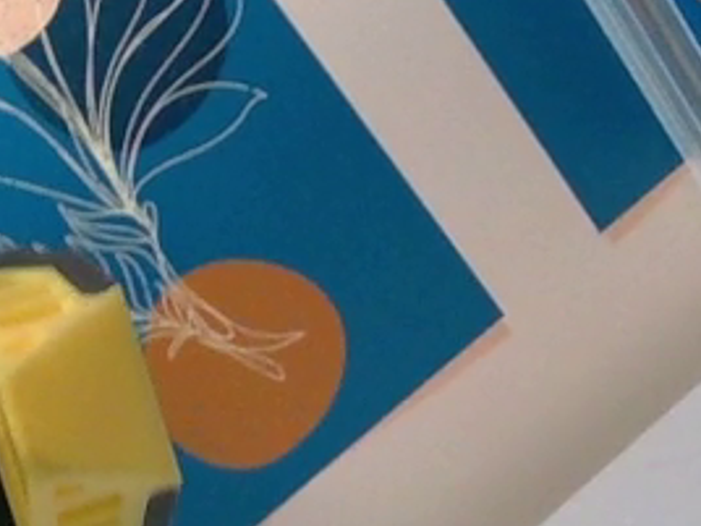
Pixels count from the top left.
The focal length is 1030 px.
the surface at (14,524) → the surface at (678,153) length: 0.770 metres
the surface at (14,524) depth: 0.201 metres
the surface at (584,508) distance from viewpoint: 0.775 metres
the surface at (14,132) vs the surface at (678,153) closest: the surface at (14,132)
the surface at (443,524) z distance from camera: 0.843 metres
